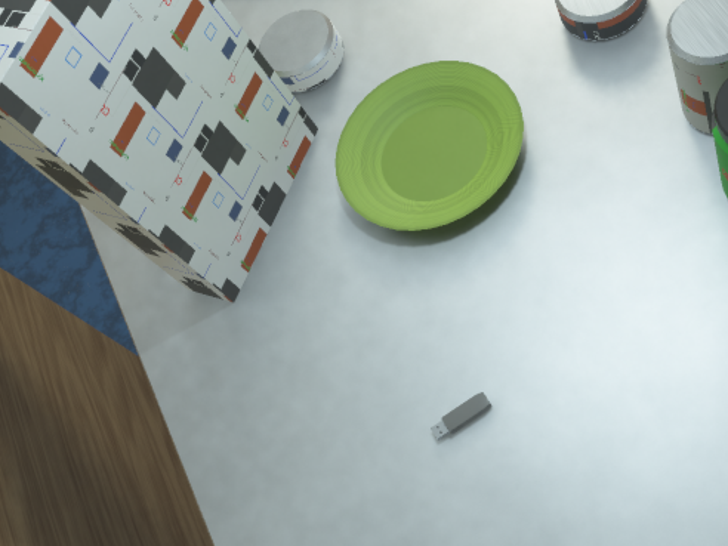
Q1. Depth estimate for the plate at (429,145), please.
A1. Depth: 99.0cm.

Q2. The spot at (314,154) — depth?
A2. Maybe 104.5cm.

Q3. distance from camera to the plug at (462,416)?
A3. 85.2cm from the camera.

